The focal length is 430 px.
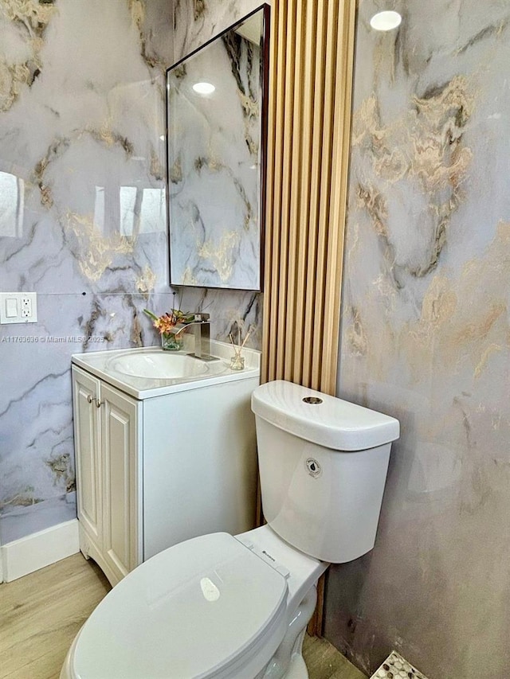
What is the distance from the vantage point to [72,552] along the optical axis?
183 centimetres

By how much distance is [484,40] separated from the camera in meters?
0.95

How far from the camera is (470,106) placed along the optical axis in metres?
0.98

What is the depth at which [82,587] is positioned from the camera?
5.38 ft

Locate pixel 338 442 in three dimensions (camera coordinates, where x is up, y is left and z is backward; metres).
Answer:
(-0.25, -0.20, -1.04)

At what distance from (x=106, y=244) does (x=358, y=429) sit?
1320mm

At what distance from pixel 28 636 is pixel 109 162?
1765 millimetres

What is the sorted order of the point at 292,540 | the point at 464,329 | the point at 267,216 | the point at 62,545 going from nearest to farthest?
the point at 464,329
the point at 292,540
the point at 267,216
the point at 62,545

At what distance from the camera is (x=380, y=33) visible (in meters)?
1.14

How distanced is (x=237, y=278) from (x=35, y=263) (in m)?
0.77

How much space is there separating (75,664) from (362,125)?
1.44 m

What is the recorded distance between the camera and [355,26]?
1189mm

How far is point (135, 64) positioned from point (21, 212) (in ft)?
2.65

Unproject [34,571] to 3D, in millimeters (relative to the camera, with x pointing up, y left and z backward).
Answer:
(-944, 897, -1732)

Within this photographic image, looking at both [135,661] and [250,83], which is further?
[250,83]

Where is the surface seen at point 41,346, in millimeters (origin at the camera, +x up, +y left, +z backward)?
(-28, 840, -1677)

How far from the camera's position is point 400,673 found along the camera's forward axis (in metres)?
1.13

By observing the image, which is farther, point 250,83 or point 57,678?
point 250,83

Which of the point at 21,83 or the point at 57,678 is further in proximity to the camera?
the point at 21,83

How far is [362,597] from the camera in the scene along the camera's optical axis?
1309mm

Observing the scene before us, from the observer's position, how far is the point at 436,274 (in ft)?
3.51

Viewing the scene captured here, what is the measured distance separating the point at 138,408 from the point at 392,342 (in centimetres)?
77

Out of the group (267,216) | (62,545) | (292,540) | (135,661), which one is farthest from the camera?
(62,545)
